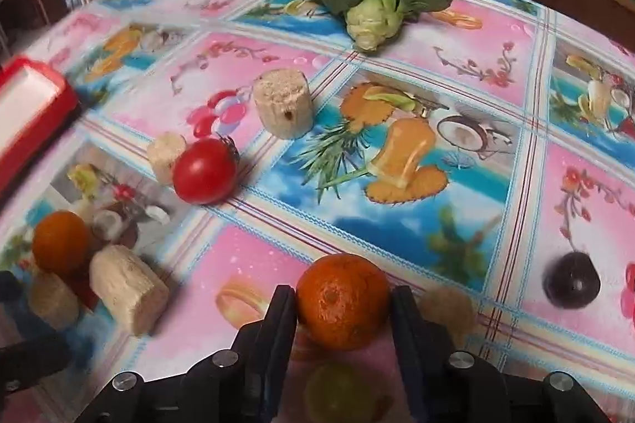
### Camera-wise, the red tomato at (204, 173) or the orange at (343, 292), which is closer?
orange

